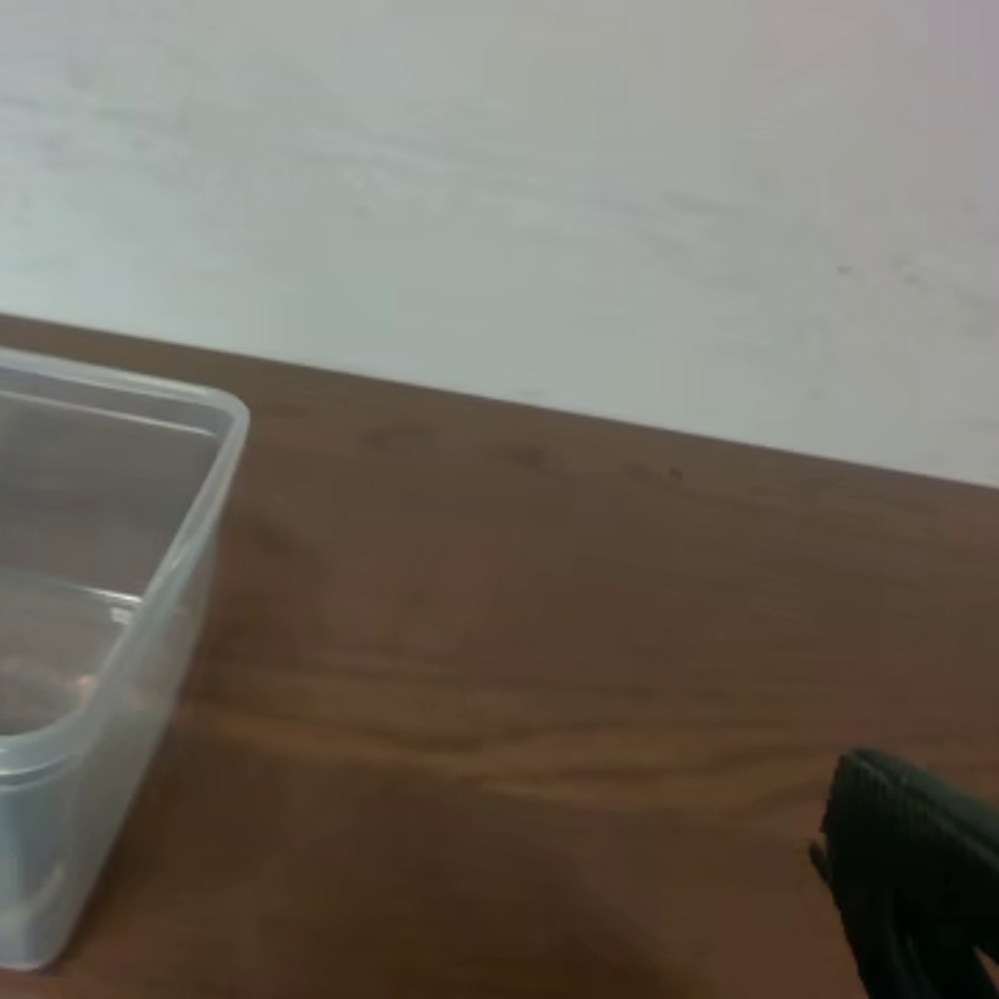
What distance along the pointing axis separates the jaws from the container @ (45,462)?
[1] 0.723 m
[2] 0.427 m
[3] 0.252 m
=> 3
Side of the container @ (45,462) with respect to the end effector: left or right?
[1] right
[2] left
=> 2
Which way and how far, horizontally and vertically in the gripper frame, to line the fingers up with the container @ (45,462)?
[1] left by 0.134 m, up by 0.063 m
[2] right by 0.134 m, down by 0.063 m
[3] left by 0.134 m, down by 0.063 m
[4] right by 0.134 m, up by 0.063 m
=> 3
